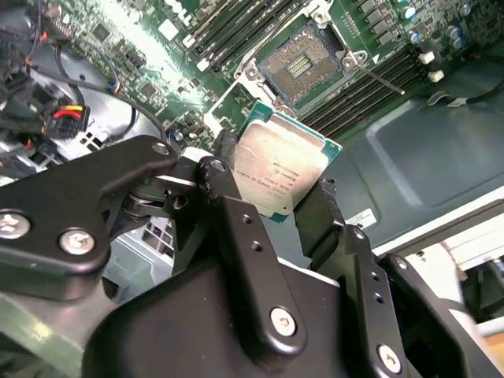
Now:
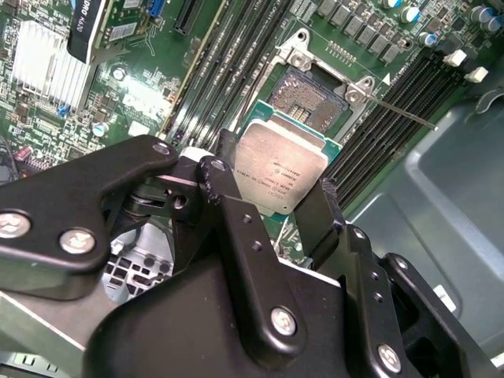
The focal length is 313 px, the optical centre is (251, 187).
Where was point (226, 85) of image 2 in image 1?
[256, 17]
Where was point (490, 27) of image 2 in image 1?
[454, 45]
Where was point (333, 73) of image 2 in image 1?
[340, 38]
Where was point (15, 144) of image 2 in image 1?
[45, 0]
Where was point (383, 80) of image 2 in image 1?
[372, 58]
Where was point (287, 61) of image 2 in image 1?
[310, 14]
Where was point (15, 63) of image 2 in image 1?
out of view
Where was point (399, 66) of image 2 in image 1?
[387, 51]
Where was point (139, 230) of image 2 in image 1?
[132, 124]
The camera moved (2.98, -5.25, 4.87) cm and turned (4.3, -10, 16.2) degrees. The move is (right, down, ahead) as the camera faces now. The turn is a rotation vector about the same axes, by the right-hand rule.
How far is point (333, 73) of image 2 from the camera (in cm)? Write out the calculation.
Same point in image 1: (340, 38)
Lens distortion: small
With the camera's turn undone = (340, 38) rotated by (-4.3, 10, -16.2) degrees = (353, 32)
Parallax in y = 32 − 73 = -41 px
Pixels from centre = 32 − 187 = -155 px
Depth = (focal length × move down − pixels from centre × move ahead) ÷ parallax = (313 × (-5.25) − (-155) × 4.87) ÷ (-41) = (-1643.25 − (-754.85)) ÷ (-41) = -888.4 ÷ (-41) = 21.7 cm
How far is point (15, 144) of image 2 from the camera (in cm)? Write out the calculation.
Same point in image 1: (45, 0)
Lens distortion: small
With the camera's turn undone = (45, 0) rotated by (-4.3, 10, -16.2) degrees = (87, 95)
Parallax in x = 87 − 15 = 72 px
Pixels from centre = 87 − 251 = -164 px
Depth = (focal length × move right − pixels from centre × move ahead) ÷ parallax = (313 × 2.98 − (-164) × 4.87) ÷ 72 = (932.74 − (-798.68)) ÷ 72 = 1731.42 ÷ 72 = 24.0 cm
